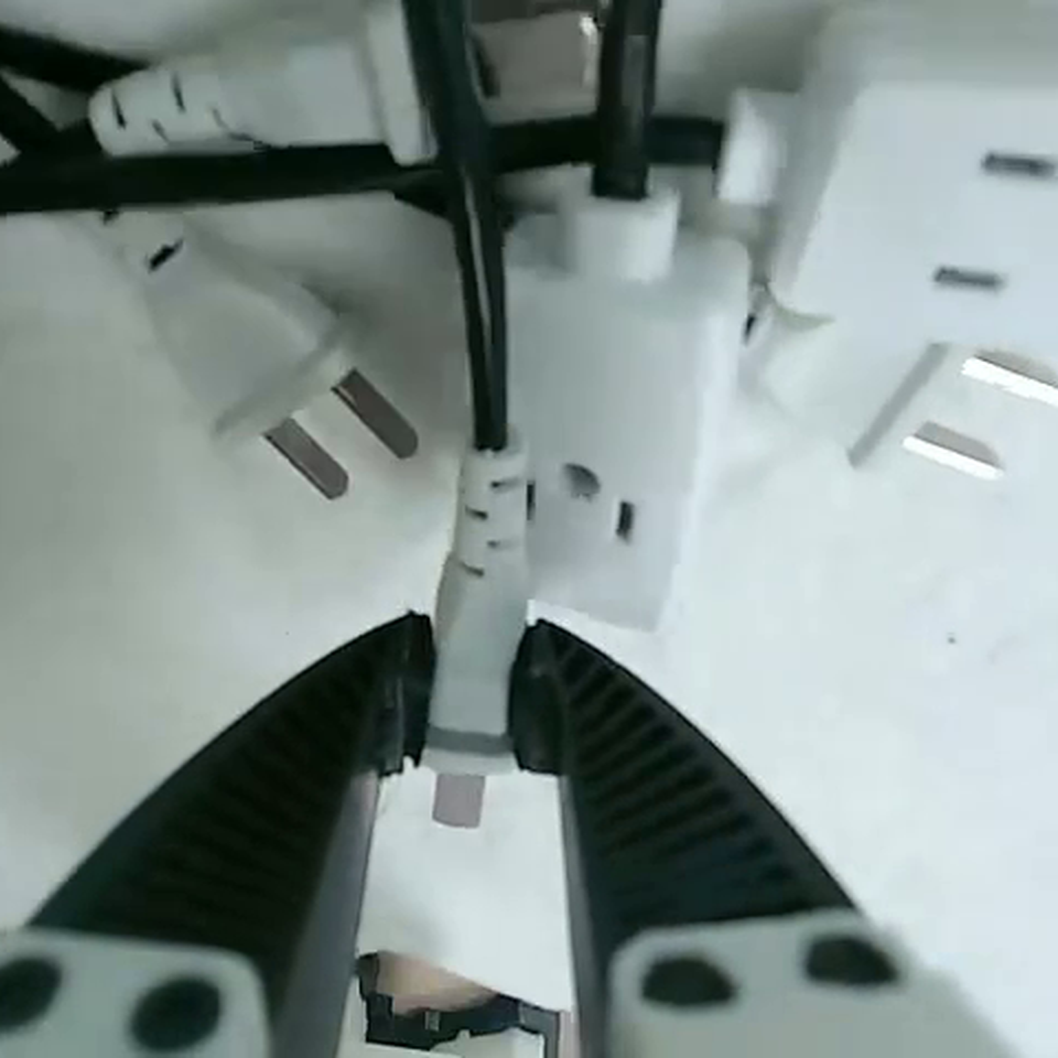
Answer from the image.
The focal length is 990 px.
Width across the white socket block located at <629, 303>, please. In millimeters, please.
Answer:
24 millimeters
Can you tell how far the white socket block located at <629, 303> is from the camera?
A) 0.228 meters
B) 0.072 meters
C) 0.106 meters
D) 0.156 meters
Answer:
C
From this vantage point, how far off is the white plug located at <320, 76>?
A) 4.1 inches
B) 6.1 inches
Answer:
A
